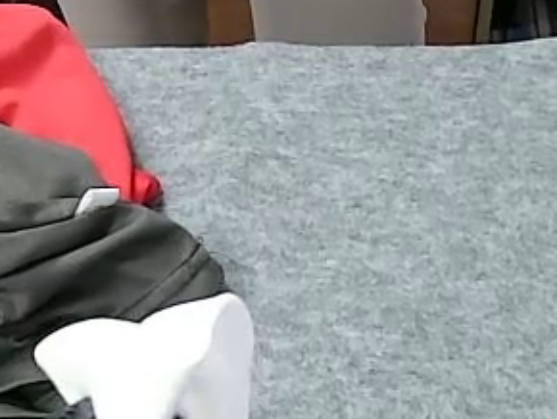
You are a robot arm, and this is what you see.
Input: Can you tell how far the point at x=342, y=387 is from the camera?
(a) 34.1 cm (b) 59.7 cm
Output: a
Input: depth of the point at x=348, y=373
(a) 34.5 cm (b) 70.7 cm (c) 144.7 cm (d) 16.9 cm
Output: a
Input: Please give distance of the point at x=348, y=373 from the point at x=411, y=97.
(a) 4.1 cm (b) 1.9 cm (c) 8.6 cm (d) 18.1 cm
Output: d
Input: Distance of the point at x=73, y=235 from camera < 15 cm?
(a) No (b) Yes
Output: a
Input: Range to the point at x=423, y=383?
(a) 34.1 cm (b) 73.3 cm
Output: a
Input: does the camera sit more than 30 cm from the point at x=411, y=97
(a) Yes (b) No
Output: a
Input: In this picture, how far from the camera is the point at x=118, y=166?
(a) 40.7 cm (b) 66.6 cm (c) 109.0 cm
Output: a
